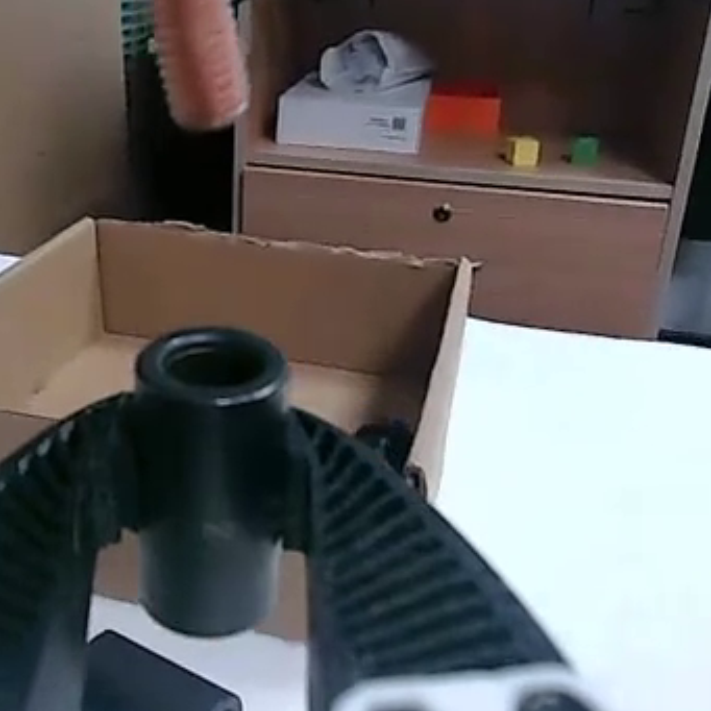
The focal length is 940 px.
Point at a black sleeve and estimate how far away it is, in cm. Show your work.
Position in the image: (211, 526)
Opposite edges: (213, 328), (213, 636)
Span in the image = 636 − 328 = 308 px
True span ≈ 4.0 cm
Distance from the camera = focal length × true span / span in the image = 940 × 4.0 / 308 = 12.2 cm
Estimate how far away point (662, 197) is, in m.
1.074
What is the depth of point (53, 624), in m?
0.090
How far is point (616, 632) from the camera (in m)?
0.244
